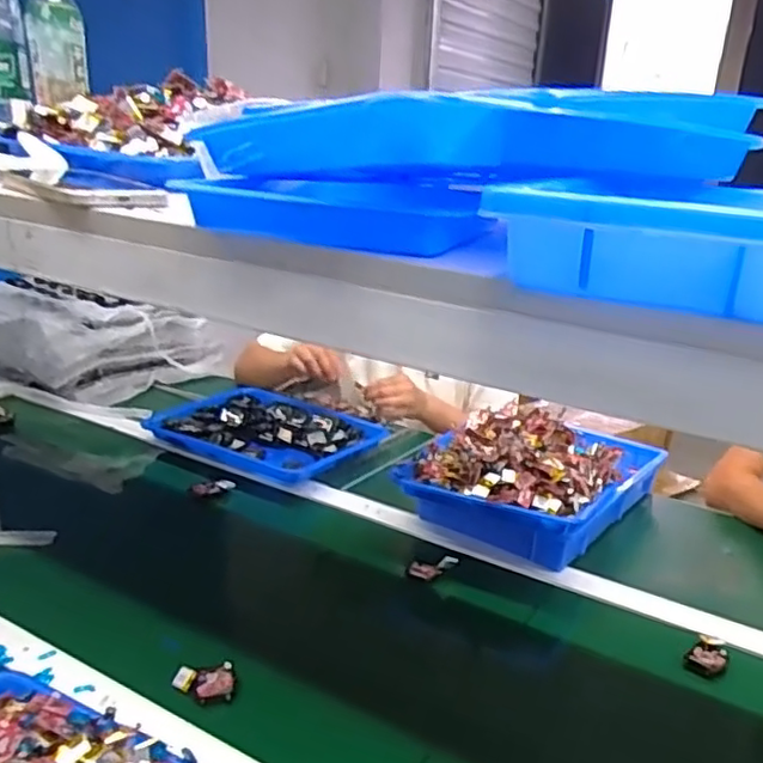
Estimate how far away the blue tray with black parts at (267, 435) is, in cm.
119.8
